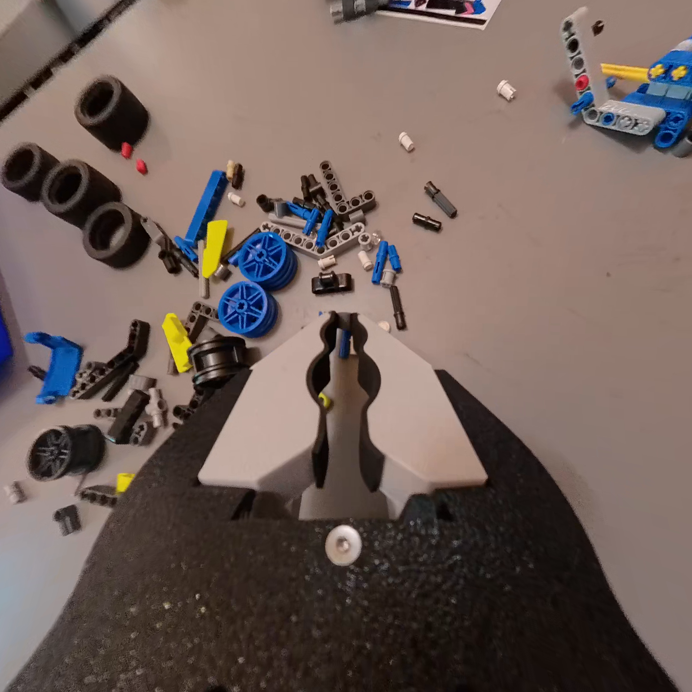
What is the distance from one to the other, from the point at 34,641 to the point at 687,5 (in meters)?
0.503

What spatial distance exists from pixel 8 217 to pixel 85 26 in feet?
0.631

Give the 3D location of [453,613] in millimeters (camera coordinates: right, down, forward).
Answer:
(16, 39, 43)

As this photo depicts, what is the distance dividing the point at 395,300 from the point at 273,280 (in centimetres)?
6.9

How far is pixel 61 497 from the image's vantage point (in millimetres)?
184

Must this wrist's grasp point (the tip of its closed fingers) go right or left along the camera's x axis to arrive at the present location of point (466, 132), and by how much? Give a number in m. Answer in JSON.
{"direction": "right", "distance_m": 0.069}

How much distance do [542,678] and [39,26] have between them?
1.775 feet

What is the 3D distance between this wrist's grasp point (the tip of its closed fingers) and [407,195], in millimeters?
83

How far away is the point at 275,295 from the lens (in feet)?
0.576

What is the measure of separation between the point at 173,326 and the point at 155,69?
231 millimetres

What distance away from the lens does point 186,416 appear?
0.551 feet

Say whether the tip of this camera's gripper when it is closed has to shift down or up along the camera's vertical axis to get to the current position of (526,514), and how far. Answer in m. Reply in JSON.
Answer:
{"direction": "down", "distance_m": 0.048}

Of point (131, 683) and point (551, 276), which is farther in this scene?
point (551, 276)

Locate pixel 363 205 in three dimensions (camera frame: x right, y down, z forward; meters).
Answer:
(0.010, -0.080, 0.166)

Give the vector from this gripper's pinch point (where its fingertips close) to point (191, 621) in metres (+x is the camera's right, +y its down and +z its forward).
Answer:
(-0.022, 0.054, -0.111)

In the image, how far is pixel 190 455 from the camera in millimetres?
69

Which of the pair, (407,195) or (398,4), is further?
(398,4)

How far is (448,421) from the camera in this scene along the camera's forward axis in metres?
0.078

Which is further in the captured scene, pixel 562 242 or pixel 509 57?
pixel 509 57

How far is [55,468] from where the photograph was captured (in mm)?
167

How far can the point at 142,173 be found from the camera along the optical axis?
0.216m

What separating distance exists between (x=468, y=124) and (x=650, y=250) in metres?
0.114

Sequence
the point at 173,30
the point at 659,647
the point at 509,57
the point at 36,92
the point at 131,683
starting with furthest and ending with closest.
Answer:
the point at 36,92, the point at 173,30, the point at 509,57, the point at 659,647, the point at 131,683

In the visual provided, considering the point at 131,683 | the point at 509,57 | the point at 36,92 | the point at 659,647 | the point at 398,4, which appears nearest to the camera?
the point at 131,683

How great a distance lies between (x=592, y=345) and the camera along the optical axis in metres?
0.134

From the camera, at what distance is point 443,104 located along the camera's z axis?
0.174 metres

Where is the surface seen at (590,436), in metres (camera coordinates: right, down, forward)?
(0.108, 0.040, 0.128)
